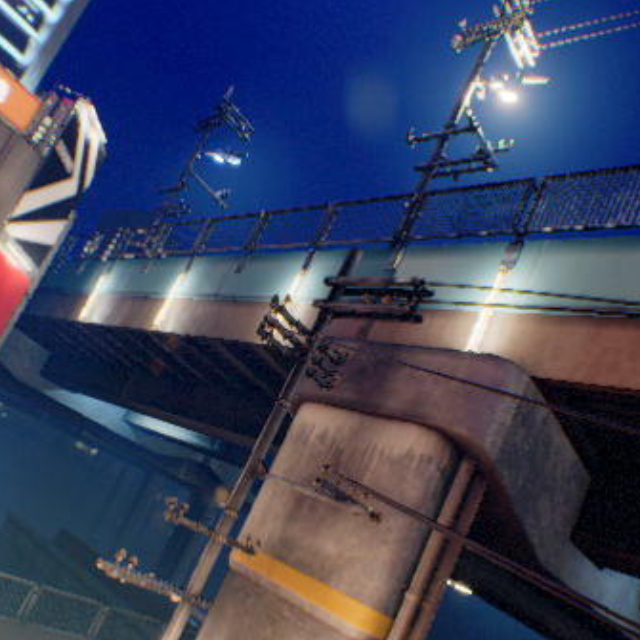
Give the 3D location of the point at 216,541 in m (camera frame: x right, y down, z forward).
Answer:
(-1.49, 3.19, 8.28)

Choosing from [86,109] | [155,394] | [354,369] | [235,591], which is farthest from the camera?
[155,394]

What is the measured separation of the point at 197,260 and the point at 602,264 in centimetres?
1133

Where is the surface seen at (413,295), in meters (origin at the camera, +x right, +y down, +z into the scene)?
(1.24, -0.27, 8.75)

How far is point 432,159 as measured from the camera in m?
15.3

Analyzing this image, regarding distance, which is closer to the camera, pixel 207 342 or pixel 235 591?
pixel 235 591

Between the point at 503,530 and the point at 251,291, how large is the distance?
27.4ft

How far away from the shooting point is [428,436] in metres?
9.41

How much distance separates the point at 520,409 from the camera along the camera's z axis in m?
9.65

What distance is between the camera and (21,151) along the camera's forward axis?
15.7 metres

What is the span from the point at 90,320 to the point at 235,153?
28.8 feet

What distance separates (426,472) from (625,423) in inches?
139

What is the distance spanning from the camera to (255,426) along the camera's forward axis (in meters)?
18.1

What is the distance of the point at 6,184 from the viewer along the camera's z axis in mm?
15381

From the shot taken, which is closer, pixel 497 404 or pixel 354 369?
pixel 497 404

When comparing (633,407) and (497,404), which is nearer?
(497,404)

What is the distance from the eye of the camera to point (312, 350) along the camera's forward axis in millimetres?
9415

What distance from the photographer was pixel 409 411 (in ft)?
31.9

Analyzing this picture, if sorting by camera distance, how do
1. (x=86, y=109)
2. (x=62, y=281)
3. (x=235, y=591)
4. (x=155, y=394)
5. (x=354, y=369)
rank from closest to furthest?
1. (x=235, y=591)
2. (x=354, y=369)
3. (x=86, y=109)
4. (x=155, y=394)
5. (x=62, y=281)

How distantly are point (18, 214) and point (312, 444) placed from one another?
1080 centimetres

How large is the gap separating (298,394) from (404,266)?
351 cm

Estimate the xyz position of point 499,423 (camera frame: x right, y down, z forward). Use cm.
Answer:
(261, 160, 927)

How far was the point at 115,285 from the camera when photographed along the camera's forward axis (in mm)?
20876
